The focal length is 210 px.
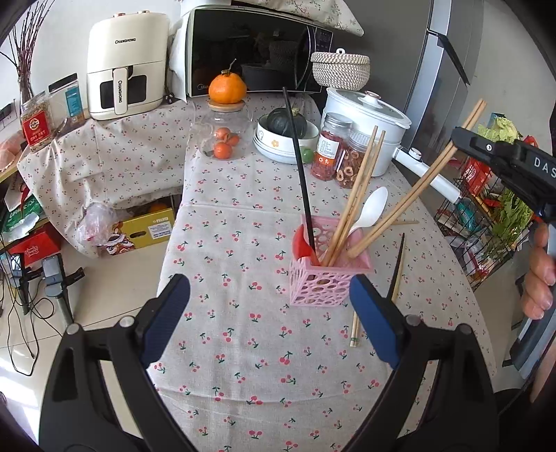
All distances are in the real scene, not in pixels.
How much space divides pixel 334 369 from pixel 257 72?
669 millimetres

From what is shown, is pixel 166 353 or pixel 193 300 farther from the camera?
pixel 193 300

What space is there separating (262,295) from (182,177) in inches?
18.50

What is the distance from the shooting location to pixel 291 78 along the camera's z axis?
1.834ft

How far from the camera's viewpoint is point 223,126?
0.427 metres

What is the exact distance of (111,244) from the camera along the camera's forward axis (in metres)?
0.546

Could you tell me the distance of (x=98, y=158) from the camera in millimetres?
407

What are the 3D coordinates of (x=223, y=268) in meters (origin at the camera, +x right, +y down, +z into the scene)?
(-0.064, 0.069, 0.290)

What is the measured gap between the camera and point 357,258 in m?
0.226

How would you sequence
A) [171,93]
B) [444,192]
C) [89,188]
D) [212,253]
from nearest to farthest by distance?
[212,253] → [444,192] → [89,188] → [171,93]

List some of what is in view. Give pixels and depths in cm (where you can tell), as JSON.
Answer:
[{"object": "white spoon", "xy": [371, 205], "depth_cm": 22.0}, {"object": "red spoon", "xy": [300, 239]}, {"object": "white pot", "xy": [368, 115], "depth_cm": 38.0}, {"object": "pink perforated holder", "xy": [326, 282], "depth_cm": 21.9}, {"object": "wire rack", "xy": [479, 222]}, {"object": "cherry-print tablecloth", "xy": [243, 347], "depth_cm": 21.7}]

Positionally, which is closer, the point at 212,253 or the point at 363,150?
the point at 212,253

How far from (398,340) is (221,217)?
1.055 feet

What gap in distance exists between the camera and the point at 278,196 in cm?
40.8

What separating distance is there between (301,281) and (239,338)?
0.337ft

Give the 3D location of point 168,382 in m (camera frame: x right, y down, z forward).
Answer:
(-0.112, 0.184, 0.167)

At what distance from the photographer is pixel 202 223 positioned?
0.336 meters

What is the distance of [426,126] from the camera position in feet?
1.872
